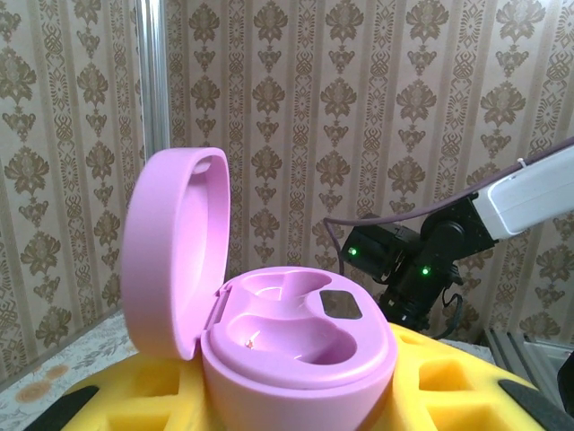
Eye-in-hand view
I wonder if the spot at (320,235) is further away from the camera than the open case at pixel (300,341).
yes
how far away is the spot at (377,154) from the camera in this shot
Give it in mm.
Close to 669 millimetres.
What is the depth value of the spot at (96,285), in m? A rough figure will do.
That's 0.69 metres.
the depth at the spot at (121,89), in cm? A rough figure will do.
The camera is 69 centimetres from the spot at (121,89).
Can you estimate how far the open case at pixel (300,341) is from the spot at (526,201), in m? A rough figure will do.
Roughly 0.35 metres.
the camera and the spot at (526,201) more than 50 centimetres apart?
no
